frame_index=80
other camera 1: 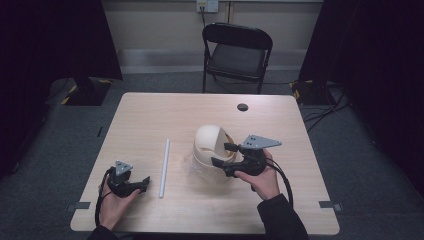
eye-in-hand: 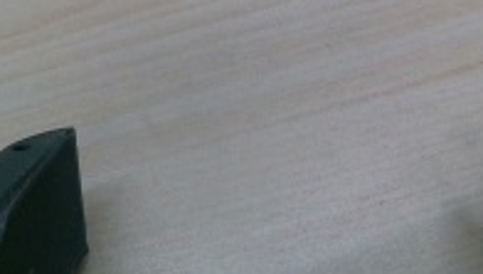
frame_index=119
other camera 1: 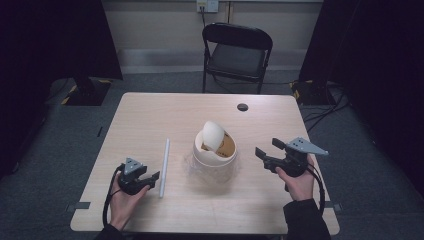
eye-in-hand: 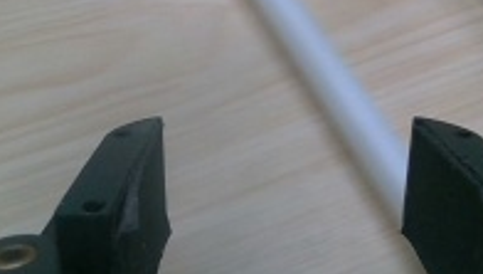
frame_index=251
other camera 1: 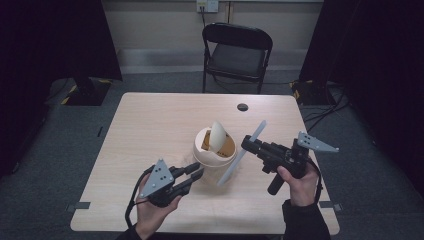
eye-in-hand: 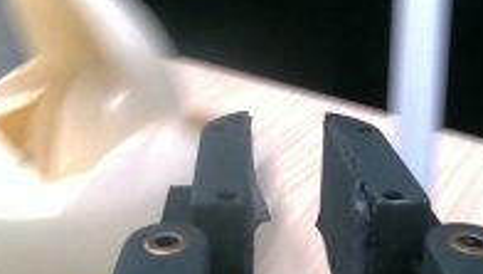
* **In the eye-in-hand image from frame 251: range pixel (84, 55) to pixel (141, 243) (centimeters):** 15.4
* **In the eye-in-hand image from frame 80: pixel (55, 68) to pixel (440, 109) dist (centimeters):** 8.9
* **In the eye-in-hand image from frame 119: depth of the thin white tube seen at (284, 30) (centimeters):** 17.0
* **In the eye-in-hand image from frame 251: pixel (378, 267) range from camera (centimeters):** 7.5
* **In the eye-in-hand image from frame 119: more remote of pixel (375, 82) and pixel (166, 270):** pixel (375, 82)
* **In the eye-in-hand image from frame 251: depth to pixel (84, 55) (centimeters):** 20.9
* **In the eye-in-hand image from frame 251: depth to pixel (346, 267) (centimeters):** 8.5
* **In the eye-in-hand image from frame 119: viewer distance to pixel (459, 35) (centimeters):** 17.8
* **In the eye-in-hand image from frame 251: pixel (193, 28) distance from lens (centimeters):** 150.4
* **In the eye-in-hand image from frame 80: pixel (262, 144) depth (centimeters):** 11.6
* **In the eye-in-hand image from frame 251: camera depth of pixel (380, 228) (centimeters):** 7.3
